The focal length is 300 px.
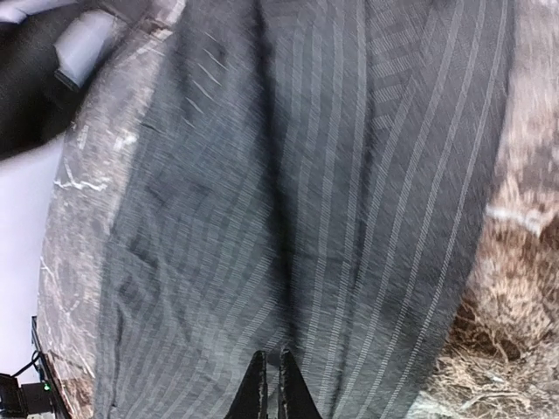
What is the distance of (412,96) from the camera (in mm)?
117

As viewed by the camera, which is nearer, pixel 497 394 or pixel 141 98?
pixel 497 394

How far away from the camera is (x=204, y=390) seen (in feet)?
0.539

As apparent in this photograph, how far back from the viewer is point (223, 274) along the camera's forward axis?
16.9 centimetres

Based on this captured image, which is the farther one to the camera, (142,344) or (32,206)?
(32,206)

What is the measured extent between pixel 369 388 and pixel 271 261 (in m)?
0.078

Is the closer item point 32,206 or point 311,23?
point 311,23

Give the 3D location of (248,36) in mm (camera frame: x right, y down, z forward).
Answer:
(-16, -123, 187)

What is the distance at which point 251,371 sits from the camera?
7.7 cm

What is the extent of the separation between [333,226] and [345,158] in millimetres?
33

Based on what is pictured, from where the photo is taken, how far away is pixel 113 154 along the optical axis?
0.298 metres

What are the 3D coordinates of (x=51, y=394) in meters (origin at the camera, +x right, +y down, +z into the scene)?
(-0.416, 0.347, 0.382)

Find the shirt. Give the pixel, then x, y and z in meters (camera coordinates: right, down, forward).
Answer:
(332, 218), at (0.028, 0.004, 0.137)

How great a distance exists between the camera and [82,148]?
37.7cm

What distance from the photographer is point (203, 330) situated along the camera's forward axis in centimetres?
17.4

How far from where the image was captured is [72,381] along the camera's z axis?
1.087 ft

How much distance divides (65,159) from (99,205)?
0.727 feet

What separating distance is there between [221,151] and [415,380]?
6.59 inches
